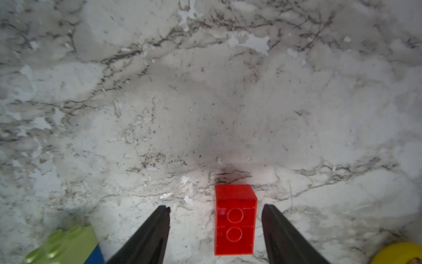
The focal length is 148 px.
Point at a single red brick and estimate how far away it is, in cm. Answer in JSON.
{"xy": [234, 219], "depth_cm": 11.7}
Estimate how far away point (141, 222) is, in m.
0.136
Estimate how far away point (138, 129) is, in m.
0.122
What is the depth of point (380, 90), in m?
0.129
